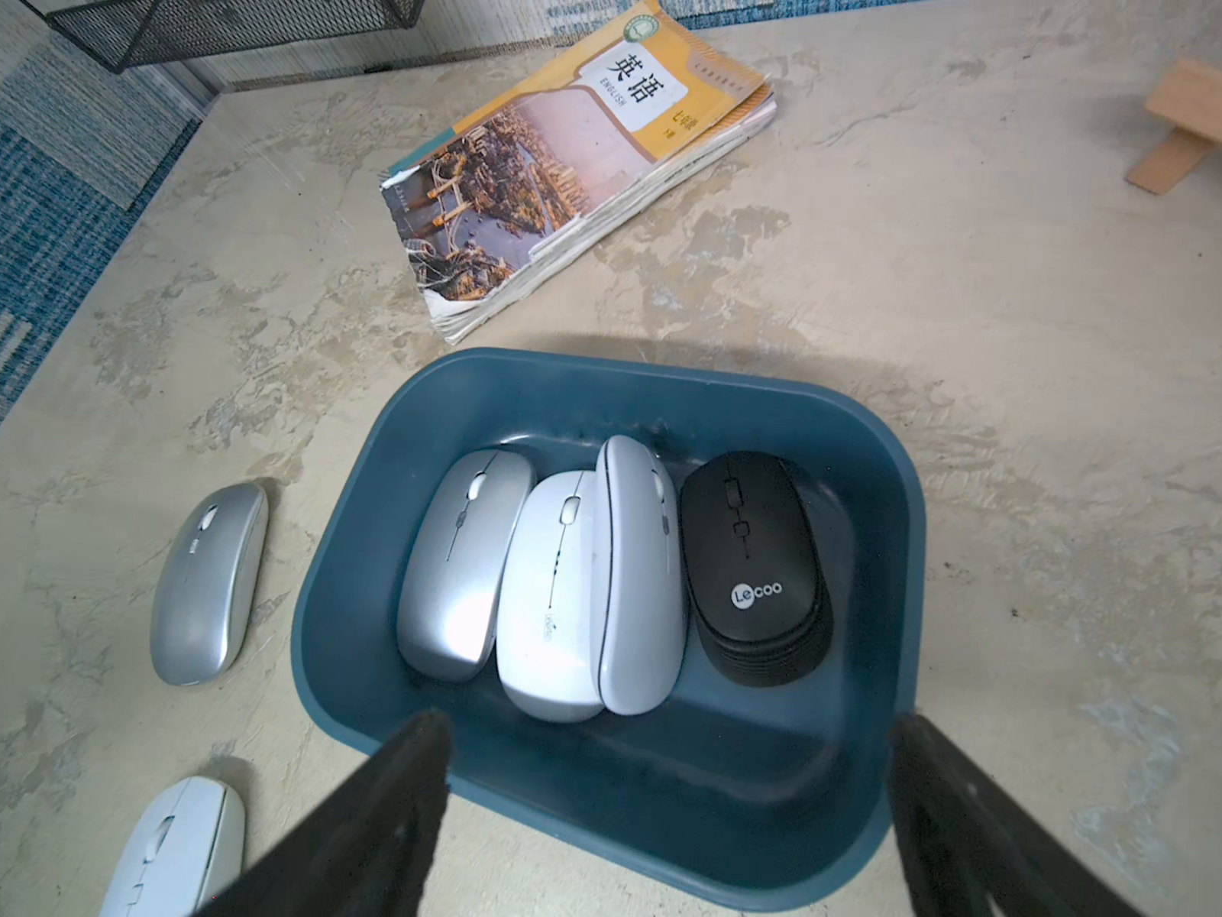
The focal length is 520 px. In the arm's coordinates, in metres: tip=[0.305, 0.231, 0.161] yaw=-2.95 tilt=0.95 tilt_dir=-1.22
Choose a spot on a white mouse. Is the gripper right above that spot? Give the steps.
White mouse: at (551, 594)
Spot straight below the gripper: (746, 739)
Offset right in the image: about -0.081 m
Offset up in the image: about 0.054 m
Image right, in the arm's axes = (cos(yaw), sin(yaw)) = (cos(-2.95), sin(-2.95)) = (-0.982, -0.190)
Image up, in the arm's axes = (-sin(yaw), cos(yaw)) = (0.190, -0.982)
Move = offset right * image right + offset up * image up = -0.081 * (-0.982, -0.190) + 0.054 * (0.190, -0.982) = (0.090, -0.038) m
Target = tip + move = (0.305, 0.231) + (0.090, -0.038) = (0.395, 0.193) m
Distance to move = sqrt(0.090^2 + (-0.038)^2) = 0.098 m
Lined up (within 0.02 m)? 0.098 >= 0.02, so no
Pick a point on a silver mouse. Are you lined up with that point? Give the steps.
Silver mouse: at (463, 556)
Spot straight below the gripper: (746, 739)
Offset right in the image: about -0.133 m
Offset up in the image: about 0.076 m
Image right, in the arm's axes = (cos(yaw), sin(yaw)) = (cos(-2.95), sin(-2.95)) = (-0.982, -0.190)
Image up, in the arm's axes = (-sin(yaw), cos(yaw)) = (0.190, -0.982)
Move = offset right * image right + offset up * image up = -0.133 * (-0.982, -0.190) + 0.076 * (0.190, -0.982) = (0.145, -0.049) m
Target = tip + move = (0.305, 0.231) + (0.145, -0.049) = (0.450, 0.182) m
Distance to move = sqrt(0.145^2 + (-0.049)^2) = 0.153 m
Lined up (within 0.02 m)? 0.153 >= 0.02, so no
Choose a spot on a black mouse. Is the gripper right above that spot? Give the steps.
Black mouse: at (753, 564)
Spot straight below the gripper: (746, 739)
Offset right in the image: about 0.011 m
Offset up in the image: about 0.062 m
Image right, in the arm's axes = (cos(yaw), sin(yaw)) = (cos(-2.95), sin(-2.95)) = (-0.982, -0.190)
Image up, in the arm's axes = (-sin(yaw), cos(yaw)) = (0.190, -0.982)
Move = offset right * image right + offset up * image up = 0.011 * (-0.982, -0.190) + 0.062 * (0.190, -0.982) = (0.001, -0.063) m
Target = tip + move = (0.305, 0.231) + (0.001, -0.063) = (0.306, 0.168) m
Distance to move = sqrt(0.001^2 + (-0.063)^2) = 0.063 m
Lined up (within 0.02 m)? 0.063 >= 0.02, so no
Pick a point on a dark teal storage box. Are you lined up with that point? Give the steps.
Dark teal storage box: at (577, 367)
Spot straight below the gripper: (746, 739)
Offset right in the image: about -0.061 m
Offset up in the image: about 0.142 m
Image right, in the arm's axes = (cos(yaw), sin(yaw)) = (cos(-2.95), sin(-2.95)) = (-0.982, -0.190)
Image up, in the arm's axes = (-sin(yaw), cos(yaw)) = (0.190, -0.982)
Move = offset right * image right + offset up * image up = -0.061 * (-0.982, -0.190) + 0.142 * (0.190, -0.982) = (0.087, -0.128) m
Target = tip + move = (0.305, 0.231) + (0.087, -0.128) = (0.392, 0.103) m
Distance to move = sqrt(0.087^2 + (-0.128)^2) = 0.155 m
Lined up (within 0.02 m)? 0.155 >= 0.02, so no
